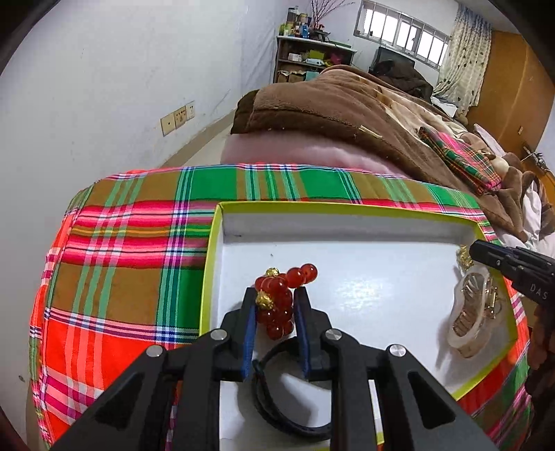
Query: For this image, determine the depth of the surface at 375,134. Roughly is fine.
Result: About 11 inches from the camera.
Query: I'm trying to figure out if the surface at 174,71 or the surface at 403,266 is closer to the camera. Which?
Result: The surface at 403,266 sits closer.
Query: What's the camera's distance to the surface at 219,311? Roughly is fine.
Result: It's 5 inches away.
